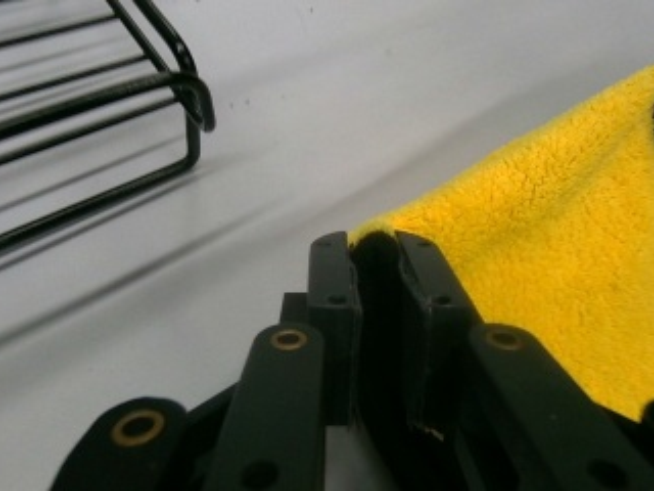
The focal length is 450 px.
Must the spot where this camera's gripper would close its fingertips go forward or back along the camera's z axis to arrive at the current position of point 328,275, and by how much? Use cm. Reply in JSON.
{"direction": "back", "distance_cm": 2.7}

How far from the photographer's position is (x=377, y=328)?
0.316 ft

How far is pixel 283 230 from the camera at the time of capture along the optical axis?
14.4 centimetres

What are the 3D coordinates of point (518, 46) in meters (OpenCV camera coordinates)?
(0.096, -0.100, 0.221)

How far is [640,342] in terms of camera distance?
127 mm

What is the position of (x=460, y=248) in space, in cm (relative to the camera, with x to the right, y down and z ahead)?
(3.4, 0.1, 11.2)

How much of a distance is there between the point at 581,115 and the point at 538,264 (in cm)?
4.3

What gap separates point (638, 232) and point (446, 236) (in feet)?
0.244

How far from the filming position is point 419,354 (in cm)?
7.7

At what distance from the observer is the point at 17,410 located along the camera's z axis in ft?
0.349

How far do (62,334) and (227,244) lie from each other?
5.1cm

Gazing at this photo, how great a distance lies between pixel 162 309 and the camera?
0.408ft

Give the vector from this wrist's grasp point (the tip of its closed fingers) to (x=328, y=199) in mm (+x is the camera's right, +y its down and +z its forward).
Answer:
(-9, -23, 40)

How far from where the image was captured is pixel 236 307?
0.423 feet

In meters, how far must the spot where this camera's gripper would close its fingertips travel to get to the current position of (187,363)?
0.053

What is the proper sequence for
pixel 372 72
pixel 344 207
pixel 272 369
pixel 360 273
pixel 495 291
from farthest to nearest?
pixel 372 72, pixel 344 207, pixel 495 291, pixel 360 273, pixel 272 369

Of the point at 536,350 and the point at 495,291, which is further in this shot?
the point at 495,291

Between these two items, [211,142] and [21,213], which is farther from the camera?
[211,142]

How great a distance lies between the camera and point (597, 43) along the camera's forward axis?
0.777 feet

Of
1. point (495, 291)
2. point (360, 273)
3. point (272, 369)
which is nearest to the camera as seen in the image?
point (272, 369)

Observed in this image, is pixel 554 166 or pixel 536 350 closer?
pixel 536 350

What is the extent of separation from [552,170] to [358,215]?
0.061m

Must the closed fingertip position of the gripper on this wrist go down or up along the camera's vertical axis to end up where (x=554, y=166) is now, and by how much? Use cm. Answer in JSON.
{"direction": "up", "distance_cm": 2.9}

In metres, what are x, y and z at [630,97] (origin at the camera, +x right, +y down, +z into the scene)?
(0.085, -0.042, 0.124)

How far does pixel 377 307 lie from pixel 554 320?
61 millimetres

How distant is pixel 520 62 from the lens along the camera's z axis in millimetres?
214

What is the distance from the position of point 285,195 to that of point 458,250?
0.210 feet
